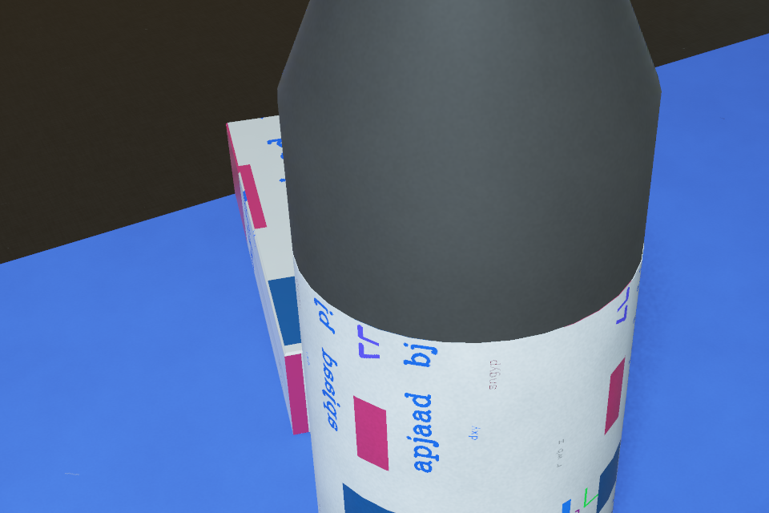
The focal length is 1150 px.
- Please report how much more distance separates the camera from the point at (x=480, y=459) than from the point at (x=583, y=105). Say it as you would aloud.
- Four centimetres.
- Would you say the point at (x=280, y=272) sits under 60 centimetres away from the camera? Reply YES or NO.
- YES.
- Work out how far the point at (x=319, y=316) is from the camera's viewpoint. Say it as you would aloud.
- Twenty-four centimetres.
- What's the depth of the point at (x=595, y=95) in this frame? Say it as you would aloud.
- Twenty centimetres.
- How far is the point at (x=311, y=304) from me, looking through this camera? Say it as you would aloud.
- Twenty-four centimetres.
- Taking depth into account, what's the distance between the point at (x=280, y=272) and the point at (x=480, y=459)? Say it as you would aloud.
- Twenty centimetres.
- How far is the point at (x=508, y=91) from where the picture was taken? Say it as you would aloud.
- Twenty centimetres.
